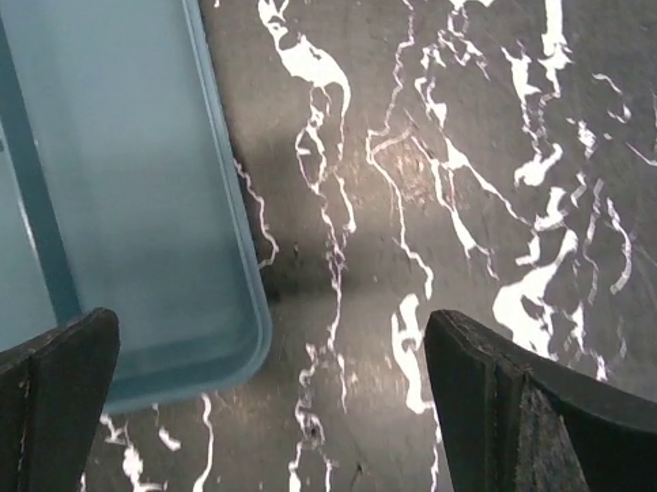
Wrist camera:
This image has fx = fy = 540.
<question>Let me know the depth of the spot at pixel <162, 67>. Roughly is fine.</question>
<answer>209 mm</answer>
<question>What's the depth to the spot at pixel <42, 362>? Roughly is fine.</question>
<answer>97 mm</answer>
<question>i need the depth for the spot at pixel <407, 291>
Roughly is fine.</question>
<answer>231 mm</answer>
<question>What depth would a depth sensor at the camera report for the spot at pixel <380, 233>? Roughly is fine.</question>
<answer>227 mm</answer>
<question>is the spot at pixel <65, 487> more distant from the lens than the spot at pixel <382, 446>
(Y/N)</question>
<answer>N</answer>
